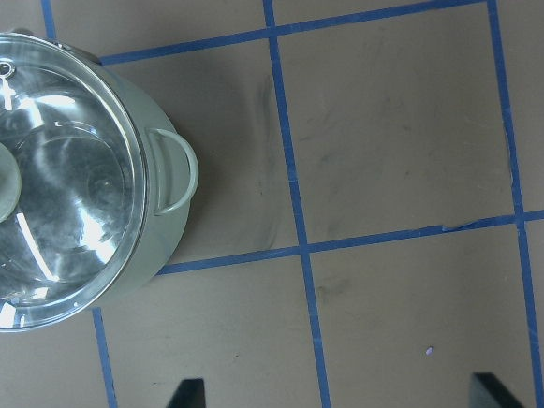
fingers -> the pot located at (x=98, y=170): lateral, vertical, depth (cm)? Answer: 21.5 cm to the left; 8.6 cm up; 28.0 cm forward
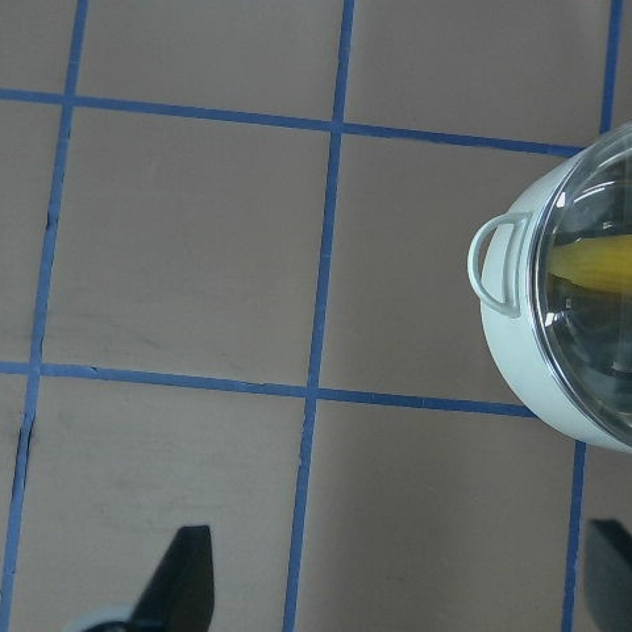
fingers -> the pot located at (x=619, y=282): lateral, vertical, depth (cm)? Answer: 19.7 cm to the right; 5.2 cm up; 31.2 cm forward
